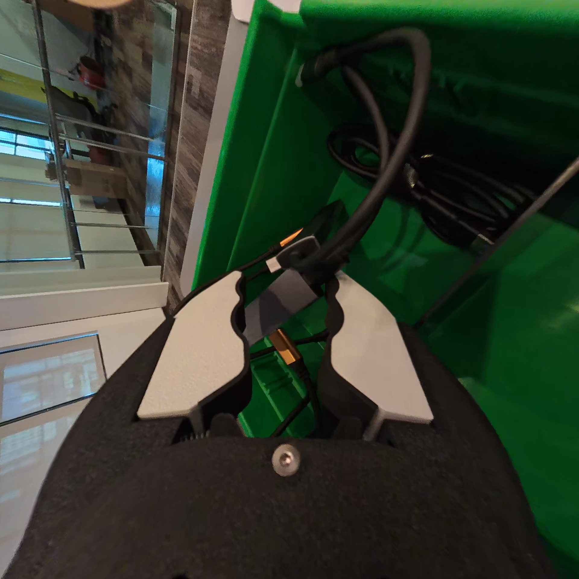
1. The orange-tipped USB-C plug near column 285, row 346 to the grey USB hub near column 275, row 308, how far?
approximately 2.6 cm
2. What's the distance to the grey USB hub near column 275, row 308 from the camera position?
approximately 12.7 cm
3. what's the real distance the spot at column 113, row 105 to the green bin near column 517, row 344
approximately 596.6 cm
